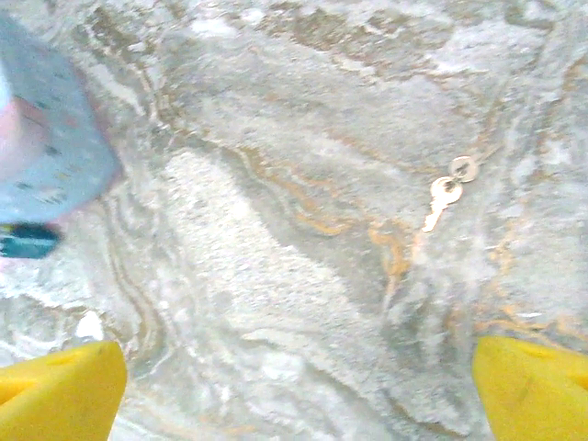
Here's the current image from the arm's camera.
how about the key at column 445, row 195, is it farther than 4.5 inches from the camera yes
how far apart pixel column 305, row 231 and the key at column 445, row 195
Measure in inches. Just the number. 3.0
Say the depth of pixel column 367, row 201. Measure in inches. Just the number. 7.8
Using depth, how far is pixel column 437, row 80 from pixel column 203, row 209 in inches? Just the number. 6.2
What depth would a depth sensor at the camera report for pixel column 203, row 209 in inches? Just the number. 8.9
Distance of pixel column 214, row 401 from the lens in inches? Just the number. 7.9
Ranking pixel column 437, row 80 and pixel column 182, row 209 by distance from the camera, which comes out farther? pixel column 182, row 209
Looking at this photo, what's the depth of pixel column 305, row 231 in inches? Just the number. 8.1
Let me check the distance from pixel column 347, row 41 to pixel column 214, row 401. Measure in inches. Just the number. 8.9
